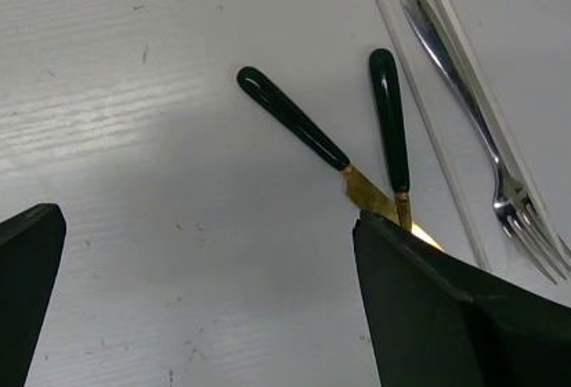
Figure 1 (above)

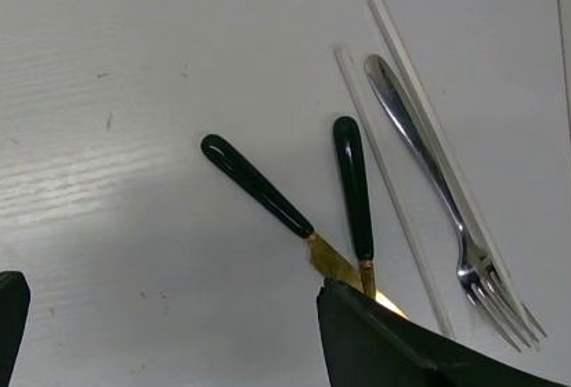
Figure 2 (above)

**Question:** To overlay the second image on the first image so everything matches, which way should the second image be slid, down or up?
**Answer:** up

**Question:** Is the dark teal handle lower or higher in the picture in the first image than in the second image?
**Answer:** higher

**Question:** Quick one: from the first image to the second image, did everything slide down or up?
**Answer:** down

